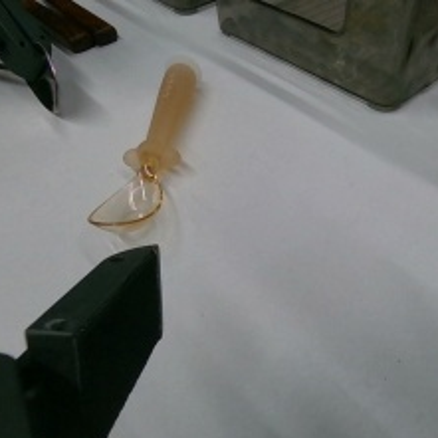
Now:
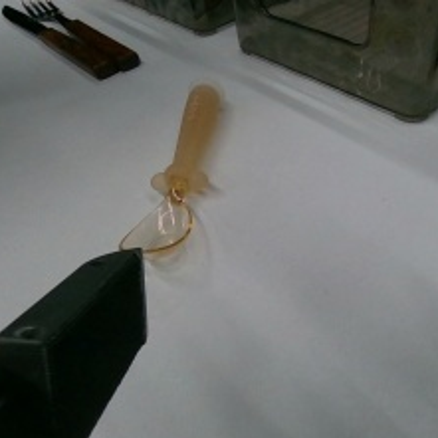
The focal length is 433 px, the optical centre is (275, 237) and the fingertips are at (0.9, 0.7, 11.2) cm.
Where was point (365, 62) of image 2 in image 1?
[342, 50]
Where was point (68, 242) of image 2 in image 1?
[36, 214]
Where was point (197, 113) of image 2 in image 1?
[172, 92]
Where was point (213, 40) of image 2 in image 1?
[192, 19]
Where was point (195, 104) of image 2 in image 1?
[171, 82]
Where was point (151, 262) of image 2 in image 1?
[120, 236]
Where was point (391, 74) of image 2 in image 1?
[366, 63]
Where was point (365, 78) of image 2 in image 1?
[341, 66]
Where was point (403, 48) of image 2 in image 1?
[379, 38]
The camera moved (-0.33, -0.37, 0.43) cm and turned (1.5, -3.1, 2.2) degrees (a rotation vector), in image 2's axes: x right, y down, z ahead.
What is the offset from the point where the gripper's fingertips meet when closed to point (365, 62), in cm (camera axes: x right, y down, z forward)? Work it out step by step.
Same point in image 1: (342, 50)
Lens distortion: small
Without the rotation = (342, 50) rotated by (-1.5, 3.1, -2.2) degrees = (358, 59)
Shift in x = 358 - 365 = -7 px, too small to triangulate
Estimated depth ≈ 22.5 cm
Right of the camera = (x - centre x) * depth / focal length = (365 - 275) * 22.5 / 433 = 4.7 cm
Down from the camera = (y - centre y) * depth / focal length = (62 - 237) * 22.5 / 433 = -9.1 cm
From the fingertips = (right, down, depth) - fingertips = (4.7, -9.1, 22.5) - (0.9, 0.7, 11.2) = (3.8, -9.8, 11.3) cm
Is that point where the fingertips would close? no
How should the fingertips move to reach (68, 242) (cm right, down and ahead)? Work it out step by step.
Same point in image 1: (36, 214)
Lens distortion: small
Without the rotation = (36, 214) rotated by (-1.5, 3.1, -2.2) degrees = (65, 234)
Shift in y = 234 - 242 = -8 px, too small to triangulate
Estimated depth ≈ 19.1 cm
Right of the camera = (x - centre x) * depth / focal length = (68 - 275) * 19.1 / 433 = -9.1 cm
Down from the camera = (y - centre y) * depth / focal length = (242 - 237) * 19.1 / 433 = 0.2 cm
From the fingertips = (right, down, depth) - fingertips = (-9.1, 0.2, 19.1) - (0.9, 0.7, 11.2) = (-10.0, -0.5, 7.9) cm
Is that point where the fingertips would close? no
